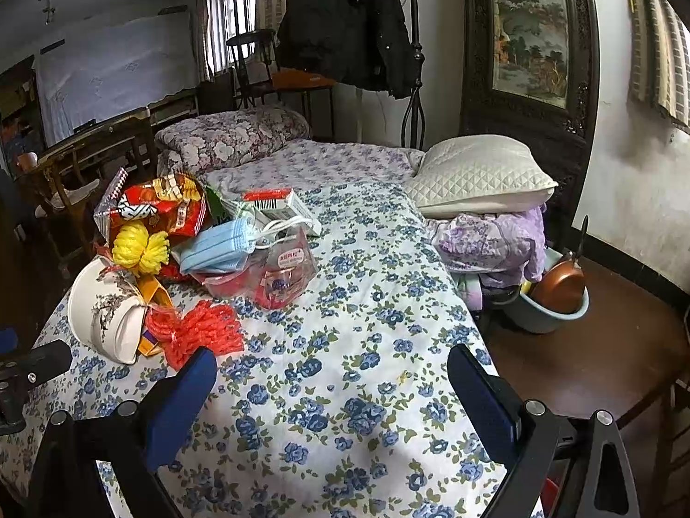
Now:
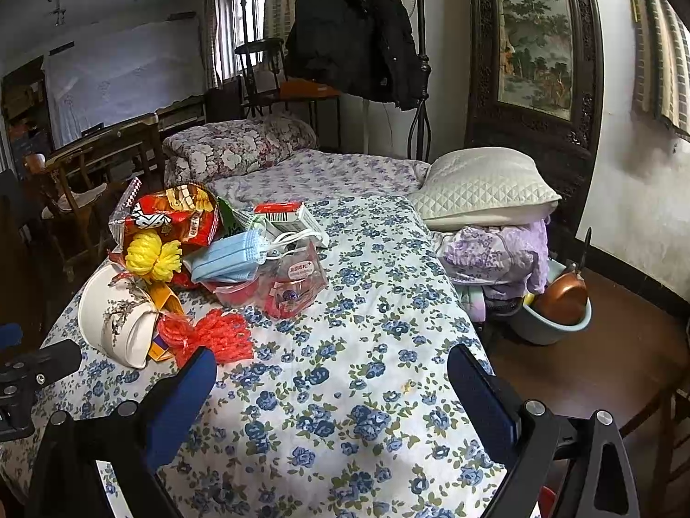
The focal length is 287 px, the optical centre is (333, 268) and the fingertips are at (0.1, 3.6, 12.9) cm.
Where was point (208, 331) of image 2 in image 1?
[196, 323]
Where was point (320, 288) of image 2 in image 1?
[311, 276]
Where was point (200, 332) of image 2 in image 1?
[188, 324]
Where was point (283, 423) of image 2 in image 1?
[274, 417]
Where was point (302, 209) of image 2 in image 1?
[292, 196]
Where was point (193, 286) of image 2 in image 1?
[182, 278]
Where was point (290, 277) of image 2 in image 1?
[280, 266]
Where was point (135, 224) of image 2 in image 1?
[120, 216]
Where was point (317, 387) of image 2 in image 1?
[310, 380]
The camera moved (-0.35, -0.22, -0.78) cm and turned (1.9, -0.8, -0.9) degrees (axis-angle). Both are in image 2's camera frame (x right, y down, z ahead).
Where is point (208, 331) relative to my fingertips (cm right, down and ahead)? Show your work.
Same point in image 1: (196, 323)
Lens distortion: too large to triangulate
Depth ≈ 19.1 cm
Right of the camera ≈ -9.1 cm
Down from the camera ≈ 4.6 cm
Offset = (right, down, depth) − fingertips = (-9.1, 4.6, 19.1) − (0.1, 3.6, 12.9) = (-9.2, 1.0, 6.2) cm
Between the fingers? no
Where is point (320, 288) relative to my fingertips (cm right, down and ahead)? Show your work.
Same point in image 1: (311, 276)
Lens distortion: small
Corrected for the turn = (311, 276) rotated by (-1.9, 0.8, 0.9) degrees = (315, 285)
Shift in x = 315 − 320 = -5 px, too small to triangulate
Depth ≈ 22.8 cm
Right of the camera = (x − centre x) × depth / focal length = (320 − 333) × 22.8 / 287 = -1.0 cm
Down from the camera = (y − centre y) × depth / focal length = (288 − 268) × 22.8 / 287 = 1.6 cm
Offset = (right, down, depth) − fingertips = (-1.0, 1.6, 22.8) − (0.1, 3.6, 12.9) = (-1.1, -2.0, 9.9) cm
Between the fingers? no
